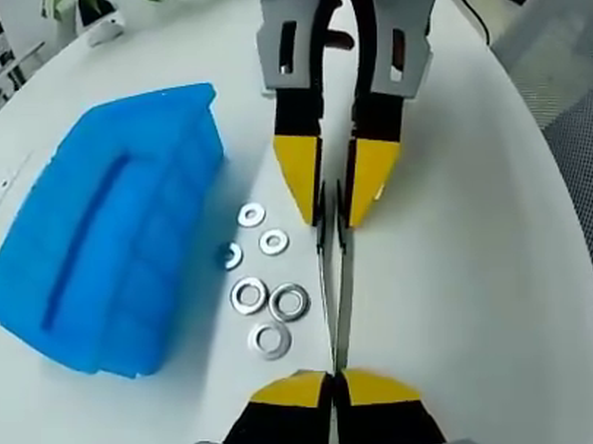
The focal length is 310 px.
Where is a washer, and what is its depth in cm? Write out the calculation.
Pixel: (288, 289)
Opposite edges: (269, 303), (308, 303)
Size in the image = 308 − 269 = 39 px
Actual size ≈ 1.9 cm
Depth = focal length × actual size ÷ size in the image = 310 × 1.9 ÷ 39 = 15.1 cm
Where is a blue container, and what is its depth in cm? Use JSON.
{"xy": [83, 282], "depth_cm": 14.8}
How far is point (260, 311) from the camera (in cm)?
14.1
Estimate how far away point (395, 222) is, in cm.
16.5
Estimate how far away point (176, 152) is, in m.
0.135
